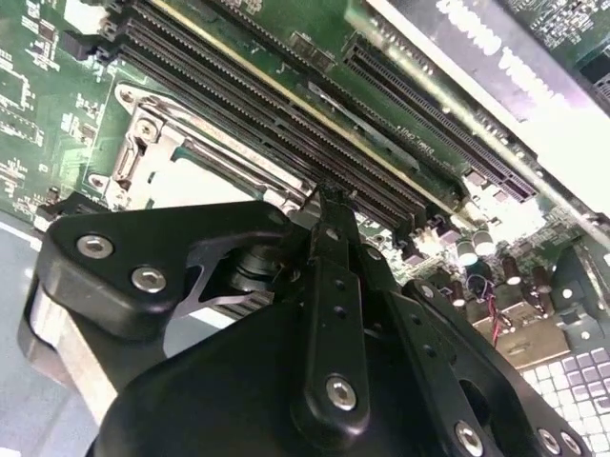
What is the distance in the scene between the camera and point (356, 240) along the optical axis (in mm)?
129

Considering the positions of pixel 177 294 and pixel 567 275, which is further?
pixel 567 275

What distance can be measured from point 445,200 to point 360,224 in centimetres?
4.1

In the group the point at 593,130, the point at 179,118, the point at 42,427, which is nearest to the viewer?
the point at 593,130

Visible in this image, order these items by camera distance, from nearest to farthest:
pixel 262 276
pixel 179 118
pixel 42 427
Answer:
1. pixel 262 276
2. pixel 179 118
3. pixel 42 427

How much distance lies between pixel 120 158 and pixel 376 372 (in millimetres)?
141

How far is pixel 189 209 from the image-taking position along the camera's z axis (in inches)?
3.73

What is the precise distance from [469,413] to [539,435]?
19 millimetres

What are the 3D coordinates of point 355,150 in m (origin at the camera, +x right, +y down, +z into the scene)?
(0.020, -0.029, 0.147)

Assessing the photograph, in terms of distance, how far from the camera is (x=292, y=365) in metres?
0.07

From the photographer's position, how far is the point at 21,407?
0.562 ft

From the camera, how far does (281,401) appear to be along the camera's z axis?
6.4cm

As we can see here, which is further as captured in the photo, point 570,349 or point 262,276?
point 570,349

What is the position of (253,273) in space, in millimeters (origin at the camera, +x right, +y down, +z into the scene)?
(-14, 14, 109)

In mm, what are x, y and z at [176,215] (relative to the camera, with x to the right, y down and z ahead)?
(-30, -3, 90)

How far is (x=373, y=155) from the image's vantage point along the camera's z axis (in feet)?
0.48

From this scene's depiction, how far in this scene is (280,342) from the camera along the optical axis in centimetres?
7.5

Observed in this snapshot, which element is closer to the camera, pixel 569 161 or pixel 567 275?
pixel 569 161

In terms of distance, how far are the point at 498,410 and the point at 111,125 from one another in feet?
0.55

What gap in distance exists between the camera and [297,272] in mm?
108

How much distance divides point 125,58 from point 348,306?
4.60 inches

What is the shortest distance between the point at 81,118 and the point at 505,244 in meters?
0.20

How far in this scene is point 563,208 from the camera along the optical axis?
154 mm
